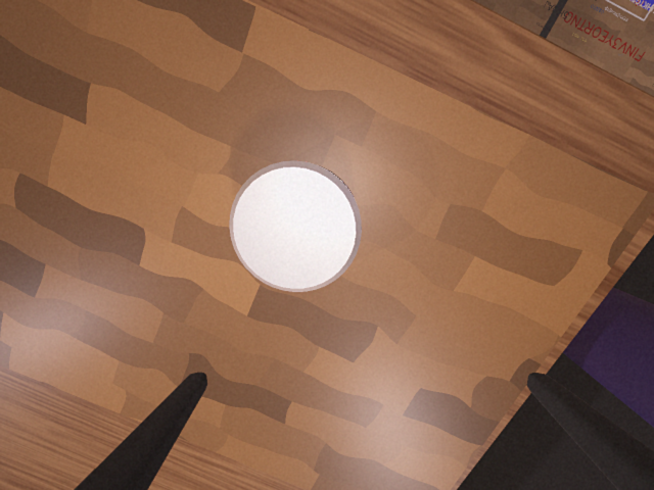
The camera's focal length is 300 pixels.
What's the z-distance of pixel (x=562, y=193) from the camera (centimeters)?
It's roughly 20.6 centimeters from the lens.
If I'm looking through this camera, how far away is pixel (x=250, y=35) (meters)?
It's about 0.195 meters away.
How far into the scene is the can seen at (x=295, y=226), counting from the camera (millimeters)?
Looks like 186 millimeters.
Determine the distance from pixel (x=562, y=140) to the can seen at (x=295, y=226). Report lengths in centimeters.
roughly 18.6 centimeters
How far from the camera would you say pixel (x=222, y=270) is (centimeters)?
Looks like 23.4 centimeters.
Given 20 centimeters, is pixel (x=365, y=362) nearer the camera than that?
No
